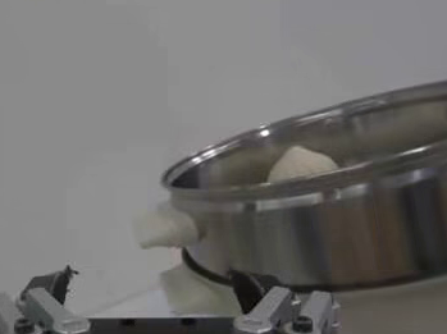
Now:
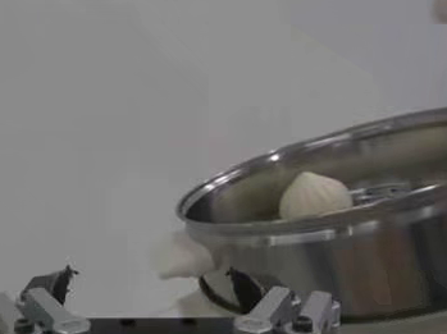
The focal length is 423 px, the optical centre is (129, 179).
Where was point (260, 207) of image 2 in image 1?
[248, 183]
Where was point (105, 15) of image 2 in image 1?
out of view
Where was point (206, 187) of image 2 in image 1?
[193, 160]
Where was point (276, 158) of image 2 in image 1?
[266, 133]
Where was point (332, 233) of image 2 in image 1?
[319, 197]
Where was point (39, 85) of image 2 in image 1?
[26, 55]
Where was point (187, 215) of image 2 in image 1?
[172, 184]
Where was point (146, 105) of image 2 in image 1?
[136, 81]
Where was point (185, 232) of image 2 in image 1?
[169, 202]
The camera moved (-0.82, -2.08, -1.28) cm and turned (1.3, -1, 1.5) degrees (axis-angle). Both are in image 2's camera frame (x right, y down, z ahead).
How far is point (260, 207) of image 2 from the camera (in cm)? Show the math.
Same point in image 1: (248, 183)
Lens distortion: small
With the camera's turn undone = (248, 183) rotated by (-1.3, 1, -1.5) degrees = (256, 189)
Parallax in y = 189 - 207 = -18 px
Pixels from centre = 189 - 179 = 10 px
Depth = (focal length * move down - pixels from centre * move ahead) / parallax = (423 * (-2.08) - 10 * (-1.28)) / (-18) = (-879.84 - (-12.8)) / (-18) = -867.04 / (-18) = 48.2 cm
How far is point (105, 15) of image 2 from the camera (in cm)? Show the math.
Same point in image 1: out of view, so can't triangulate
Estimated depth: about 63.8 cm
